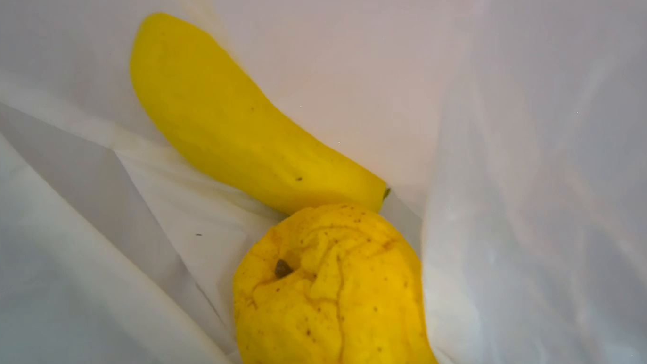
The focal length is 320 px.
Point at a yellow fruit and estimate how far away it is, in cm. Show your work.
Position in the image: (204, 102)
Opposite edges: (210, 175), (270, 104)
Span in pixels = sqrt((270 - 210)^2 + (175 - 104)^2) = 93 px
Actual span: about 3.8 cm
Distance = focal length * actual span / span in pixels = 320 * 3.8 / 93 = 13.1 cm
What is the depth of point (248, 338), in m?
0.105
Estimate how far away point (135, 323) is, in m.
0.123
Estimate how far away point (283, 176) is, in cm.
12.6
